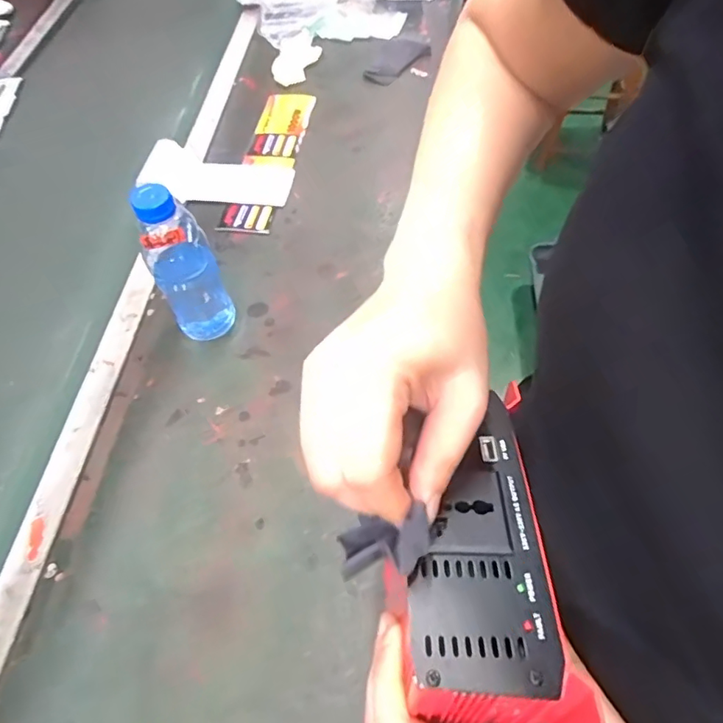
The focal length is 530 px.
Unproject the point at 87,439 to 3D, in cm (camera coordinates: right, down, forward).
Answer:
(-30.7, 8.8, 59.8)

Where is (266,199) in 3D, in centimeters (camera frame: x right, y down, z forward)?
(-14.4, -24.7, 81.5)

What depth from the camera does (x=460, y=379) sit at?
22.7 cm

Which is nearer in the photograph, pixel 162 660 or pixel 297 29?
pixel 162 660

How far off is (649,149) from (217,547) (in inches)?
20.07

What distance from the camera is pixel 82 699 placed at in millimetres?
470

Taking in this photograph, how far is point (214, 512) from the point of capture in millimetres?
563

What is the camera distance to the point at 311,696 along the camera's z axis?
46.8 centimetres

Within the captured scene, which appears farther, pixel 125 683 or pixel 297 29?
pixel 297 29

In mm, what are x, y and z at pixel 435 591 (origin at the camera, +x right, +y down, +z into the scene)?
(30, 94, 217)

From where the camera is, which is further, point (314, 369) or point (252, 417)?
point (252, 417)

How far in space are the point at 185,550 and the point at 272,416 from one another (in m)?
0.166

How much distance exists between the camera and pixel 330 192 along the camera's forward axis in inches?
31.71

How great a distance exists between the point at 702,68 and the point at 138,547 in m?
0.573

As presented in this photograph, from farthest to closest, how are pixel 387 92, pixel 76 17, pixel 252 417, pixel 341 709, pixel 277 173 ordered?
pixel 76 17, pixel 387 92, pixel 277 173, pixel 252 417, pixel 341 709

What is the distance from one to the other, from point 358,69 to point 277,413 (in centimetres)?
69.1

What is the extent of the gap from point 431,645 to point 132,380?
0.543m

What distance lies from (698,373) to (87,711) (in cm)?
54.8

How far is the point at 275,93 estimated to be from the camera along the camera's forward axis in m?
0.923

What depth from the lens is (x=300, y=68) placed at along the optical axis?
96.9cm

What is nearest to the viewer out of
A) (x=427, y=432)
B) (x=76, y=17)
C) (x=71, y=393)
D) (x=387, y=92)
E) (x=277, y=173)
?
(x=427, y=432)

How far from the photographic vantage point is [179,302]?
63.8 cm

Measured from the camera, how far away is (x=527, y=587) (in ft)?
0.718
